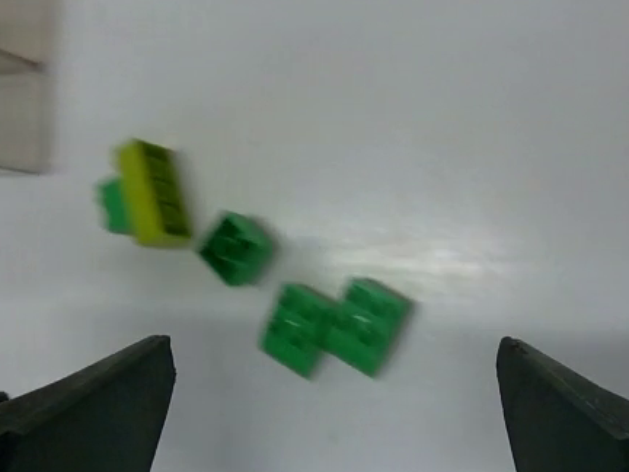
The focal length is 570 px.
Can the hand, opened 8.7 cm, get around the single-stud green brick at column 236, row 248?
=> yes
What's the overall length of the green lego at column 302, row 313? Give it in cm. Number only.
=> 4.4
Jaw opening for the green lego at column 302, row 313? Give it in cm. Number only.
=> 3.1
